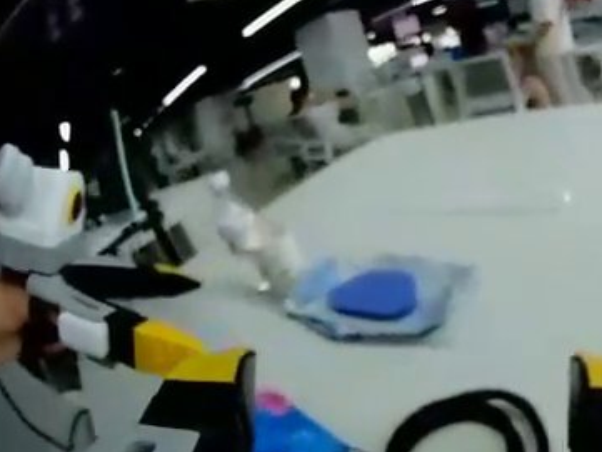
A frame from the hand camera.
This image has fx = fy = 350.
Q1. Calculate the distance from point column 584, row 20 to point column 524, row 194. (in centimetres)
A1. around 534.1 cm

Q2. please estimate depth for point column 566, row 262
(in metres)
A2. around 0.275 m

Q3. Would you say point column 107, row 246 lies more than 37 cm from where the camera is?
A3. yes

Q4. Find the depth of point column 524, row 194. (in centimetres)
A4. around 43.0 cm

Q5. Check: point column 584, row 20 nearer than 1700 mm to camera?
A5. no

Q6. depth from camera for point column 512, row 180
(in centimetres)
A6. around 48.3 cm

